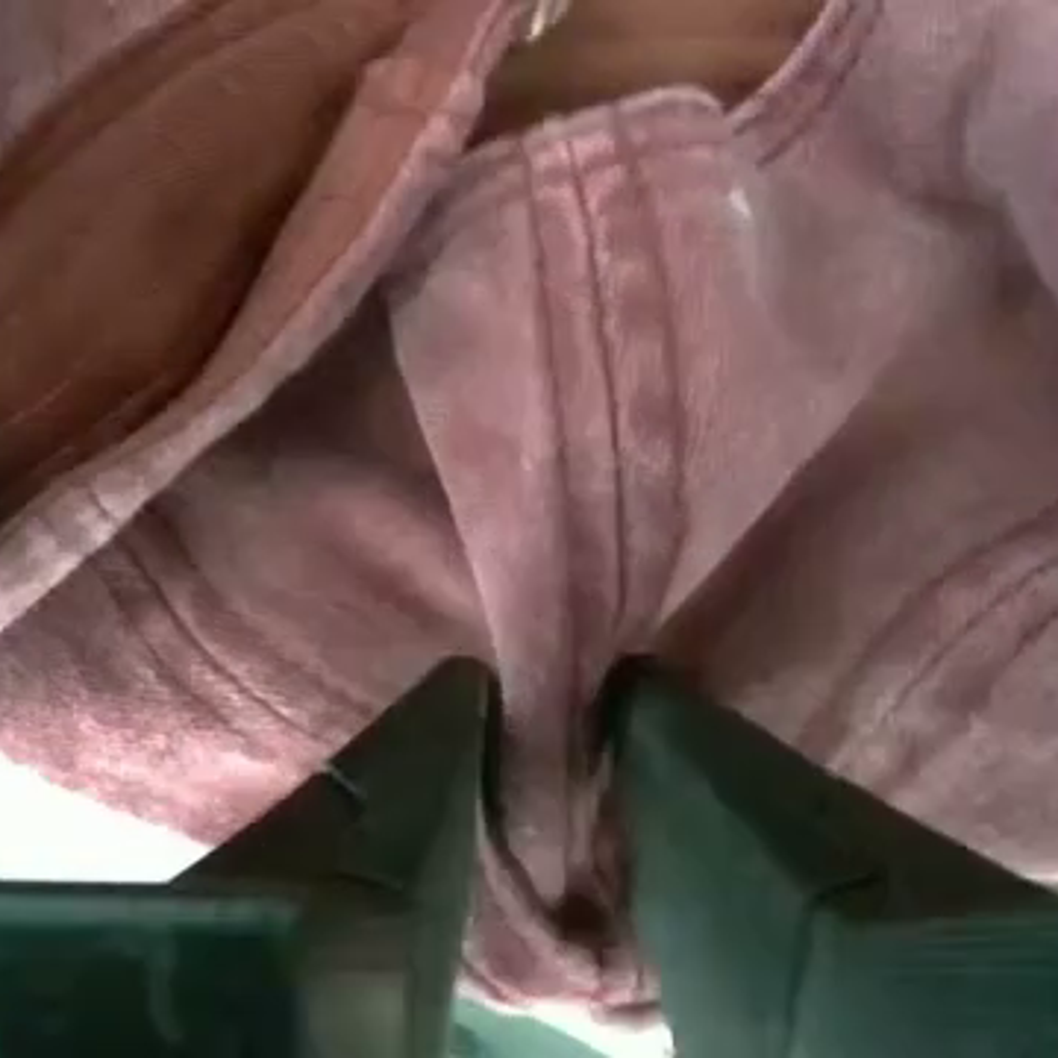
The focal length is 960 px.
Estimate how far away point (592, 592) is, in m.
0.101
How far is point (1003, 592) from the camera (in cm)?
10.8
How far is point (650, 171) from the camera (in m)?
0.102
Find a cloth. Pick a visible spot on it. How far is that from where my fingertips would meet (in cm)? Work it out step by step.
Where the fingertips would meet: at (546, 705), depth ≈ 11.0 cm
Cloth: at (844, 386), depth ≈ 10.8 cm
Forward = object depth - fingertip depth = 10.8 - 11.0 = -0.2 cm
Right of the fingertips ≈ 3.4 cm
Down from the fingertips ≈ -3.6 cm
Total distance = √(forward² + right² + down²) = √((-0.2)² + 3.4² + (-3.6)²) = 5.0 cm
